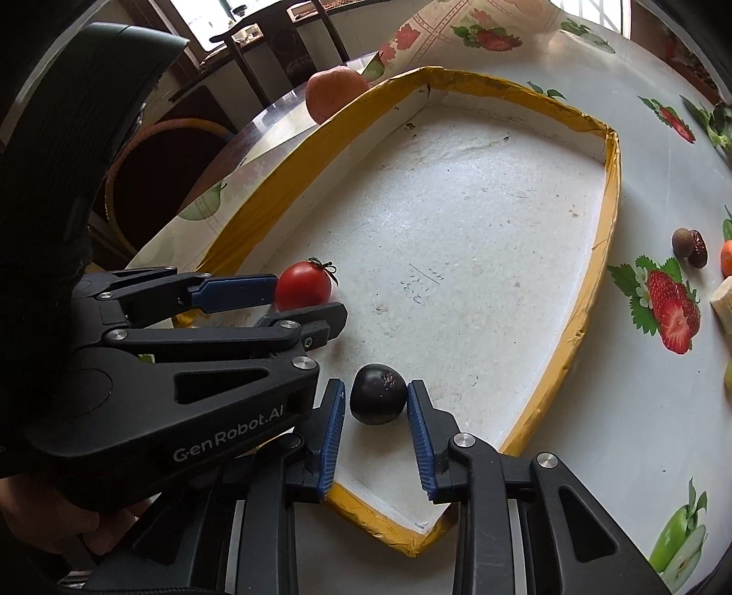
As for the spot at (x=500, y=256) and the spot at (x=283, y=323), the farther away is the spot at (x=500, y=256).
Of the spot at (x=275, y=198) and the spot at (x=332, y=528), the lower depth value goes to the spot at (x=332, y=528).
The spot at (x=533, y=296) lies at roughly 131 mm from the camera.
